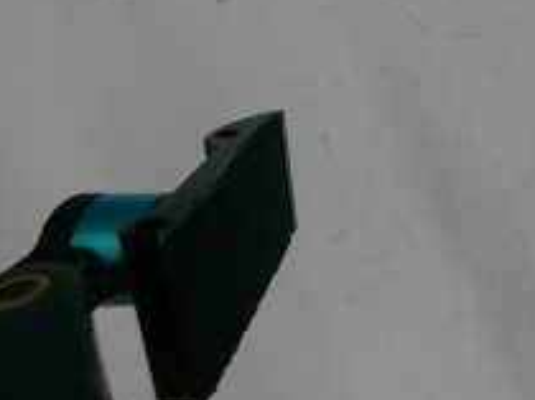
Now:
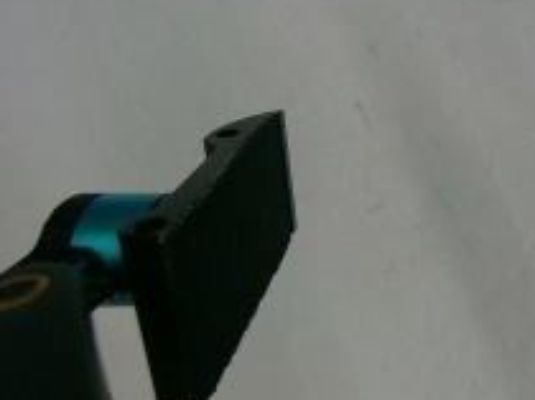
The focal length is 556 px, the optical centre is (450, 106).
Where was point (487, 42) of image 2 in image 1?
[449, 77]
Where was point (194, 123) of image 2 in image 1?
[166, 156]
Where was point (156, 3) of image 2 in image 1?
[131, 40]
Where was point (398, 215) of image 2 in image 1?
[360, 244]
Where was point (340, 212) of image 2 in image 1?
[304, 242]
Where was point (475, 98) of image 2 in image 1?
[436, 131]
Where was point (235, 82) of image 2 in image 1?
[206, 117]
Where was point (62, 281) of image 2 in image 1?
on the gripper
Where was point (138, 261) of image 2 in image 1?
on the gripper
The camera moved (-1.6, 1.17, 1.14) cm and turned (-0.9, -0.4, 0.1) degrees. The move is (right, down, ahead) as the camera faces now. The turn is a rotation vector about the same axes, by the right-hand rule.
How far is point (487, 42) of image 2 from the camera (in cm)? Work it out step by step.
In image 1: (449, 77)
Lens distortion: small
Corrected for the turn = (449, 77) rotated by (0.9, 0.4, -0.1) degrees = (453, 68)
Disparity in x = 453 − 487 = -34 px
Pixels from centre = 453 − 450 = 3 px
Depth = (focal length × move right − pixels from centre × move ahead) ÷ disparity = (556 × (-1.6) − 3 × 1.14) ÷ (-34) = (-889.6 − 3.42) ÷ (-34) = -893.02 ÷ (-34) = 26.3 cm
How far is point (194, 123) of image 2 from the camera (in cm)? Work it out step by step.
In image 1: (166, 156)
Lens distortion: small
Corrected for the turn = (166, 156) rotated by (0.9, 0.4, -0.1) degrees = (171, 148)
Disparity in y = 148 − 123 = 25 px
Pixels from centre = 148 − 106 = 42 px
Depth = (focal length × move down − pixels from centre × move ahead) ÷ disparity = (556 × 1.17 − 42 × 1.14) ÷ 25 = (650.52 − 47.88) ÷ 25 = 602.64 ÷ 25 = 24.1 cm
